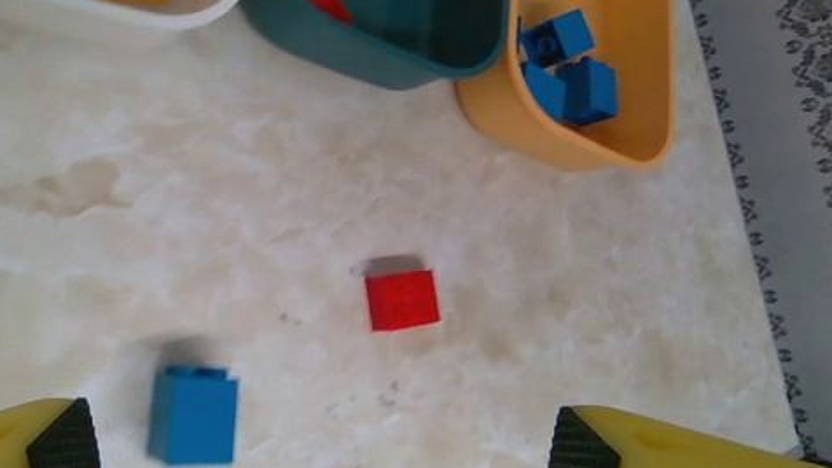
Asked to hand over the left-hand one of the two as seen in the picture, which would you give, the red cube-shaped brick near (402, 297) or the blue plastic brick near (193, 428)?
The blue plastic brick
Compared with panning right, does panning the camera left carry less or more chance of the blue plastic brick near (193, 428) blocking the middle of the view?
More
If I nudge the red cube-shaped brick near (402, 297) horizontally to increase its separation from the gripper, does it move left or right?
Right
